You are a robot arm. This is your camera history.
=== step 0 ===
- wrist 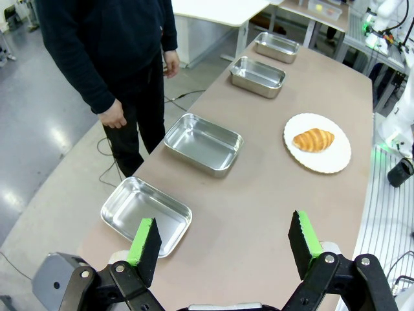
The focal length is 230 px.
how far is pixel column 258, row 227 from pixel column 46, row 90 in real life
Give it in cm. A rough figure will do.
268
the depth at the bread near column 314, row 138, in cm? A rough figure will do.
62
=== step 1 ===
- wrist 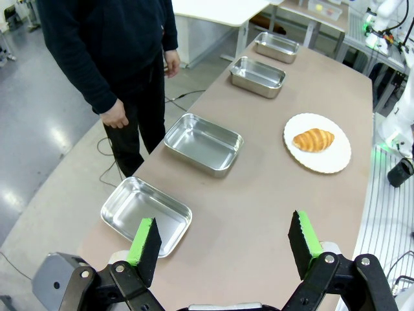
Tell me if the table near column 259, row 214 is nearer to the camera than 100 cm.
Yes.
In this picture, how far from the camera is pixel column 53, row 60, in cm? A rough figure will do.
248
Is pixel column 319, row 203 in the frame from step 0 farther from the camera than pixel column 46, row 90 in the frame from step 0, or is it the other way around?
pixel column 46, row 90 in the frame from step 0
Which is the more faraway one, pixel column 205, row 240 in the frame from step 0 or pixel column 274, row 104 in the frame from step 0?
pixel column 274, row 104 in the frame from step 0
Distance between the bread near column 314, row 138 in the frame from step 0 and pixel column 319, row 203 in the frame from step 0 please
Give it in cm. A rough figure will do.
19
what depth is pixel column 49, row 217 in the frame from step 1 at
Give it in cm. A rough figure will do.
140
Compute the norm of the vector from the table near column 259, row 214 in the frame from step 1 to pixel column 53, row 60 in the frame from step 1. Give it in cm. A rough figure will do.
326
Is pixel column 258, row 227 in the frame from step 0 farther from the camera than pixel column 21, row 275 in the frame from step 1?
No.
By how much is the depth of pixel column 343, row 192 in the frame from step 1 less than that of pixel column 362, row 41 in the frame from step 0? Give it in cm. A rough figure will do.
66
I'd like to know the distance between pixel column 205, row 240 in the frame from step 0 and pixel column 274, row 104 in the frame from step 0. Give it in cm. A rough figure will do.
49
